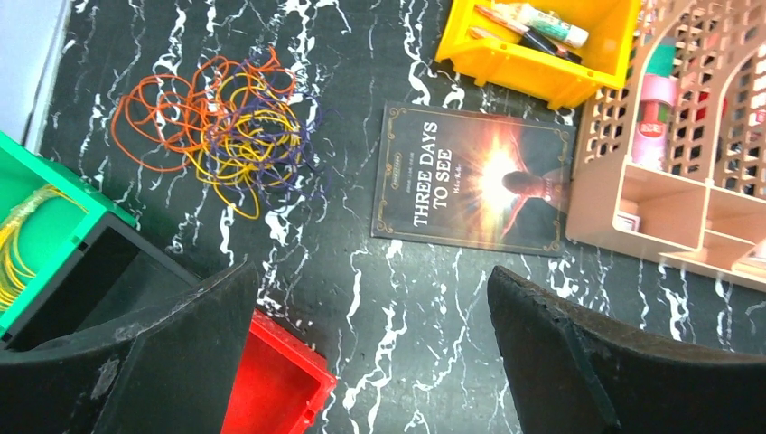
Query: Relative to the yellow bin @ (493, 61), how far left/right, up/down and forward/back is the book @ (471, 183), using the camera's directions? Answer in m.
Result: Left 0.015 m, down 0.120 m, forward 0.030 m.
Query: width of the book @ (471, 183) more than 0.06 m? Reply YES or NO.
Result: YES.
